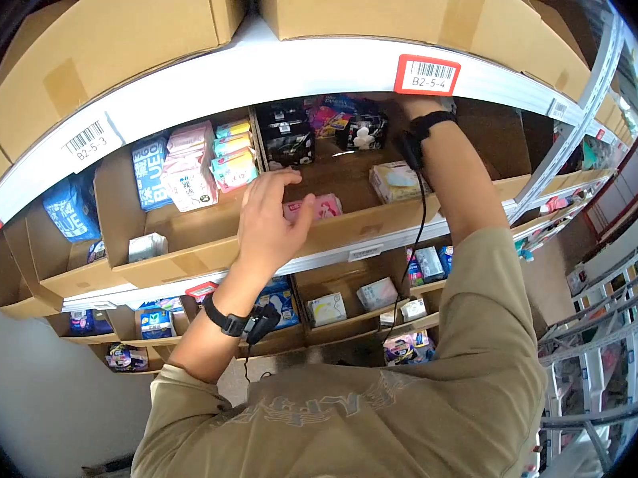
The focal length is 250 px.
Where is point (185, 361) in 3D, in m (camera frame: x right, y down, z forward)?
(-0.193, 0.180, 0.286)

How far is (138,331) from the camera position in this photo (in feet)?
2.15

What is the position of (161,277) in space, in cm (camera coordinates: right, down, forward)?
(-28.4, 7.0, 37.3)

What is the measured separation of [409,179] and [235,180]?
35.5cm

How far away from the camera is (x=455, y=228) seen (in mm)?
288

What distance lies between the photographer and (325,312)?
26.50 inches

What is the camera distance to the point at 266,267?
0.31 m

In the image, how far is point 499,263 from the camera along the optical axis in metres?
0.21

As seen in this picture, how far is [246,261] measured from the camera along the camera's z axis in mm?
306

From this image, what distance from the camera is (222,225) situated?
47.7 cm

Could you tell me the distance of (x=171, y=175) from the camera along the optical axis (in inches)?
16.16

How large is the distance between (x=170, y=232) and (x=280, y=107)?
391 millimetres

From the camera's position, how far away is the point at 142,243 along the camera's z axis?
37.3cm

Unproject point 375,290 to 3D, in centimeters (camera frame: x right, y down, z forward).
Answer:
(17.0, 15.5, 72.2)

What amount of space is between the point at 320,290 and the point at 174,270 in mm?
508
